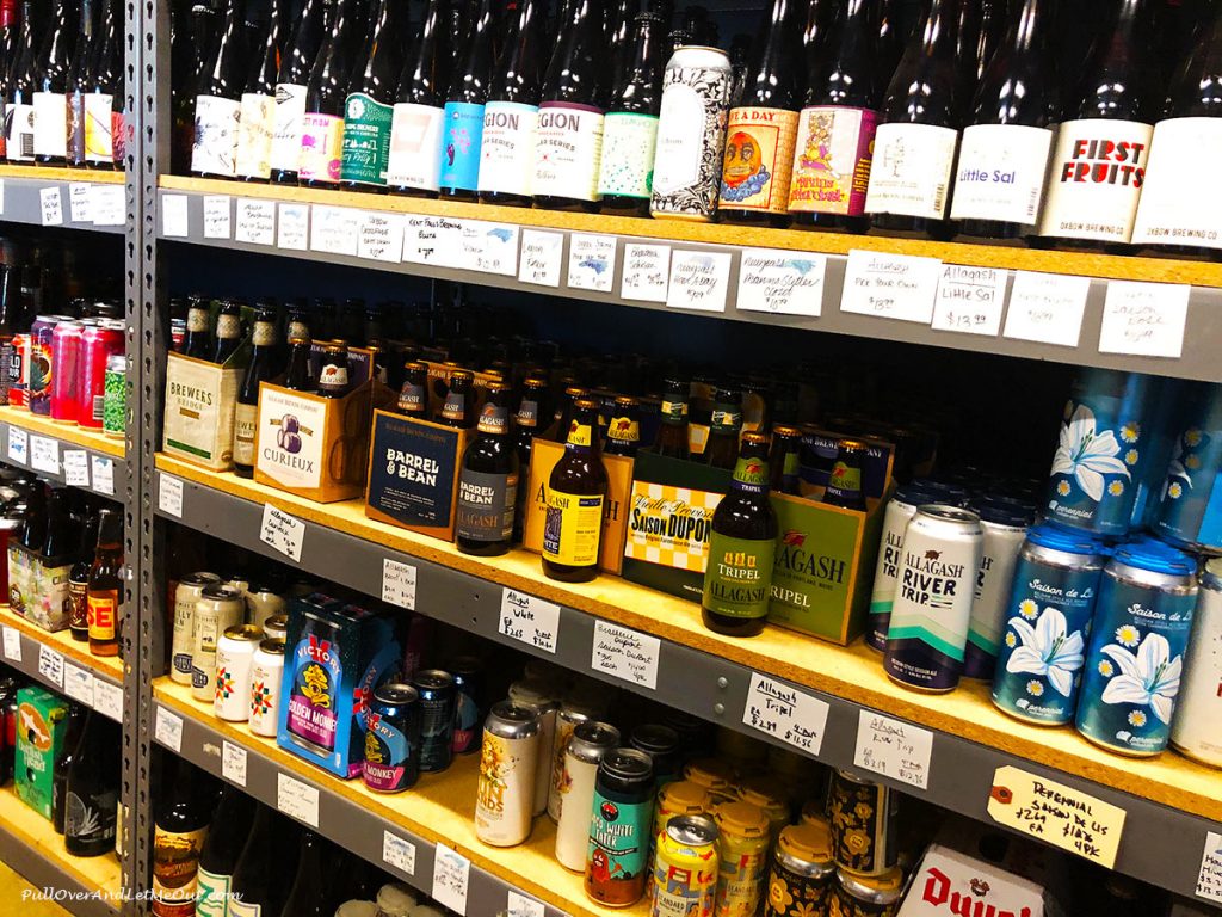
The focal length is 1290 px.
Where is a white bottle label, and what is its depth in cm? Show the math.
Pixel: (1097, 180)
Endpoints: (1073, 238), (1119, 121)
Apparent size = sqrt((1119 - 1073)^2 + (238 - 121)^2) = 126 px
True size ≈ 9.9 cm
Distance = focal length * true size / apparent size = 1290 * 9.9 / 126 = 101.4 cm
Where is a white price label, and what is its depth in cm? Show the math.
Pixel: (889, 285)
Endpoints: (845, 282), (936, 290)
Apparent size = sqrt((936 - 845)^2 + (290 - 282)^2) = 91 px
True size ≈ 7.5 cm
Distance = focal length * true size / apparent size = 1290 * 7.5 / 91 = 106.3 cm
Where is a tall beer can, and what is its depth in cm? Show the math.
Pixel: (932, 599)
Endpoints: (918, 688), (950, 506)
Apparent size = sqrt((950 - 918)^2 + (688 - 506)^2) = 185 px
True size ≈ 15.6 cm
Distance = focal length * true size / apparent size = 1290 * 15.6 / 185 = 108.8 cm
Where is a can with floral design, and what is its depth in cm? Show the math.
Pixel: (1136, 647)
Endpoints: (1119, 752), (1156, 540)
Apparent size = sqrt((1156 - 1119)^2 + (752 - 540)^2) = 215 px
True size ≈ 16.9 cm
Distance = focal length * true size / apparent size = 1290 * 16.9 / 215 = 101.4 cm
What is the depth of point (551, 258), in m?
1.233
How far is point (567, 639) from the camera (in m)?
1.277
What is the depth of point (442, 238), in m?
1.305
